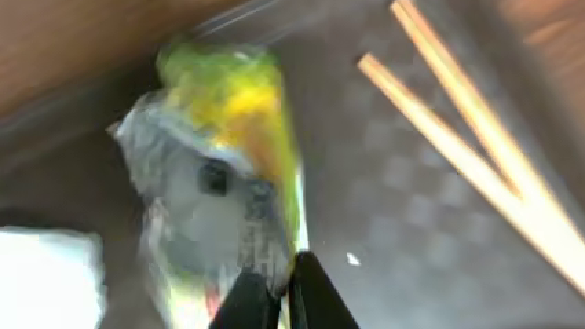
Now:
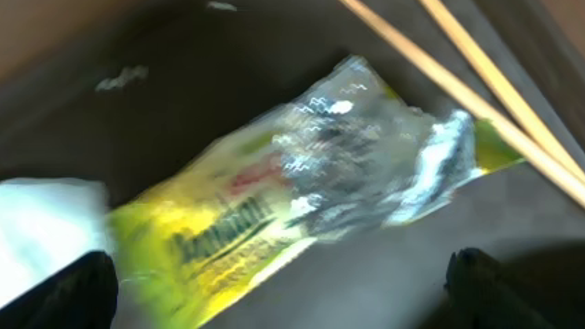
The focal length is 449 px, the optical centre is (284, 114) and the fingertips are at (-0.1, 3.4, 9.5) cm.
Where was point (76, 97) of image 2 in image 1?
[76, 137]
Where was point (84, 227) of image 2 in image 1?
[78, 285]
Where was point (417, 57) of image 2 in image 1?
[433, 130]
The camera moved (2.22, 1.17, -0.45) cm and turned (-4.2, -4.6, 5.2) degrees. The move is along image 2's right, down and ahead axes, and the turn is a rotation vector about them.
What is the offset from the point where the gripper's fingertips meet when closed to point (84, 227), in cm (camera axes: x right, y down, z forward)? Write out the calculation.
Same point in image 1: (78, 285)
Lens distortion: small
Without the rotation = (78, 285) rotated by (4.2, 4.6, -5.2) degrees = (138, 259)
Shift in x = 138 - 84 = 54 px
Pixels from centre = 138 - 284 = -146 px
Depth = (focal length * move right - pixels from centre * move ahead) / shift = (449 * 2.22 - (-146) * (-0.45)) / 54 = (996.78 - 65.7) / 54 = 931.08 / 54 = 17.2 cm
Right of the camera = (x - centre x) * depth / focal length = (84 - 284) * 17.2 / 449 = -7.7 cm
Down from the camera = (y - centre y) * depth / focal length = (227 - 114) * 17.2 / 449 = 4.3 cm
Offset = (right, down, depth) - fingertips = (-7.7, 4.3, 17.2) - (-0.1, 3.4, 9.5) = (-7.6, 0.9, 7.7) cm
Between the fingers? no
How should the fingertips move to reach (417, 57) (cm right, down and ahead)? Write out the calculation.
Same point in image 1: (433, 130)
Lens distortion: small
Without the rotation = (433, 130) rotated by (4.2, 4.6, -5.2) degrees = (474, 81)
Shift in x = 474 - 417 = 57 px
Pixels from centre = 474 - 284 = 190 px
Depth = (focal length * move right - pixels from centre * move ahead) / shift = (449 * 2.22 - 190 * (-0.45)) / 57 = (996.78 - (-85.5)) / 57 = 1082.28 / 57 = 19.0 cm
Right of the camera = (x - centre x) * depth / focal length = (417 - 284) * 19.0 / 449 = 5.6 cm
Down from the camera = (y - centre y) * depth / focal length = (57 - 114) * 19.0 / 449 = -2.4 cm
Offset = (right, down, depth) - fingertips = (5.6, -2.4, 19.0) - (-0.1, 3.4, 9.5) = (5.7, -5.8, 9.5) cm
Between the fingers? no
